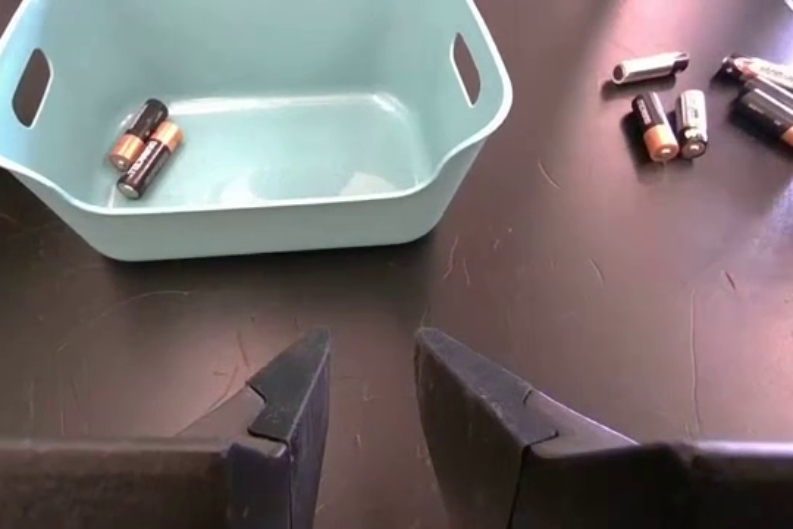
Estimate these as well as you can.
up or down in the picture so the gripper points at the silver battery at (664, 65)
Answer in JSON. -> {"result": "up"}
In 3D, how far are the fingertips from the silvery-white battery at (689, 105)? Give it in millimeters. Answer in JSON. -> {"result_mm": 295}
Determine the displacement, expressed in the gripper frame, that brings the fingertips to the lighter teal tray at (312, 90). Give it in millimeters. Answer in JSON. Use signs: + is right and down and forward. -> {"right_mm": -22, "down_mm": -59, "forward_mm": 210}
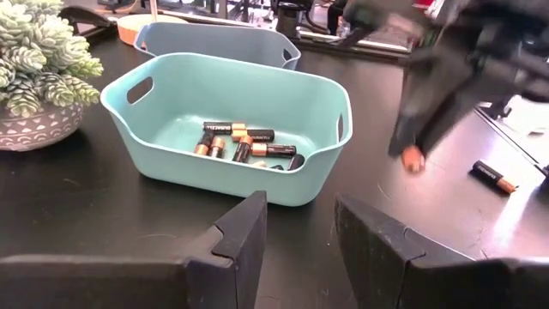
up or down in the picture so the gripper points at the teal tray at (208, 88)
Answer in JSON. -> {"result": "up"}
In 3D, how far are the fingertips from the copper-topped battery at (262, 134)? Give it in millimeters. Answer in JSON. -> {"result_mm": 245}
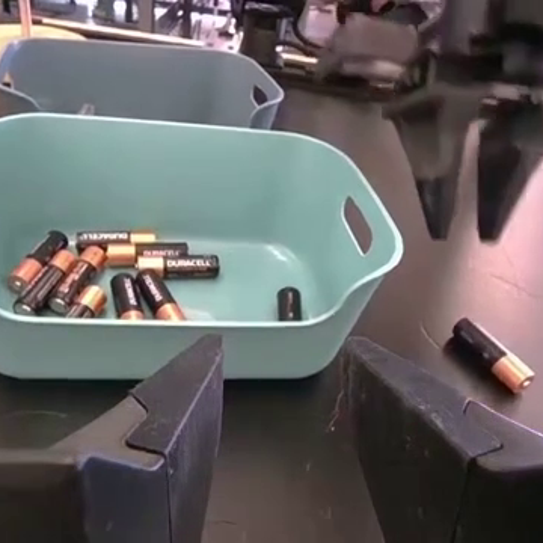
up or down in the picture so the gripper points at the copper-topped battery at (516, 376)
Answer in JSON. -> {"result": "down"}
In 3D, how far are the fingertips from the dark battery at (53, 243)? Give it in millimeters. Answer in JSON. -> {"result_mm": 251}
